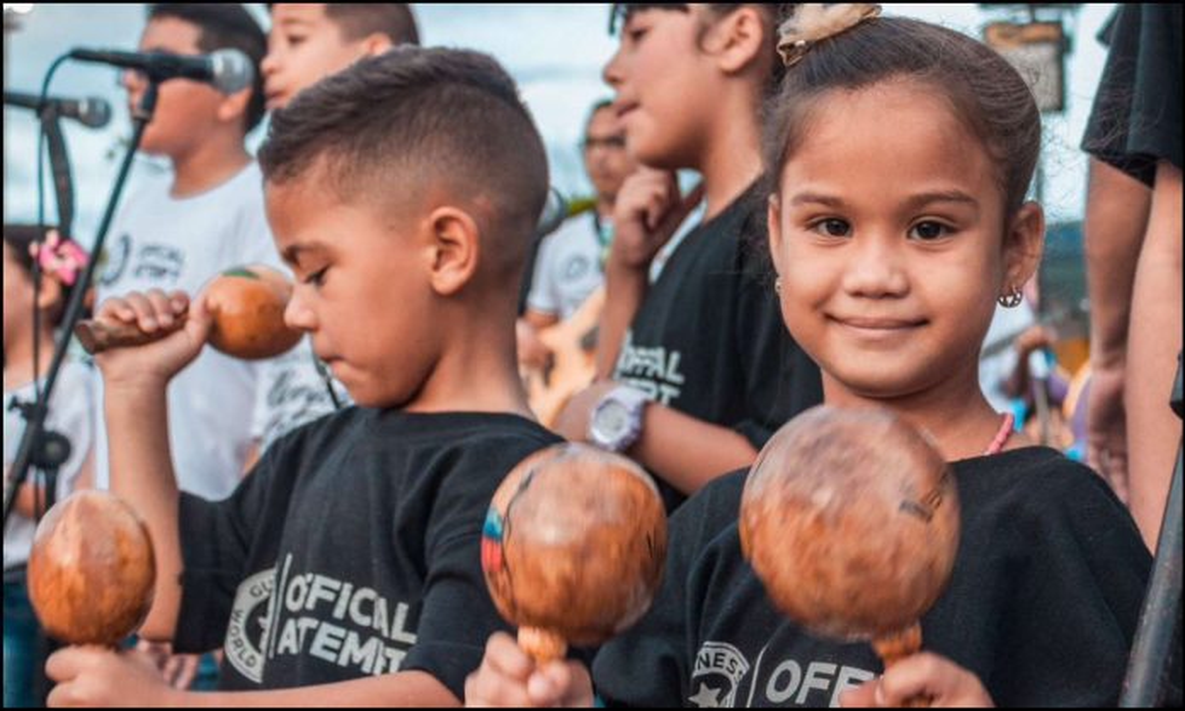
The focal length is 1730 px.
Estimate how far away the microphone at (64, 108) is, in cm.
364.8
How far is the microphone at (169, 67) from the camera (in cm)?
359.0
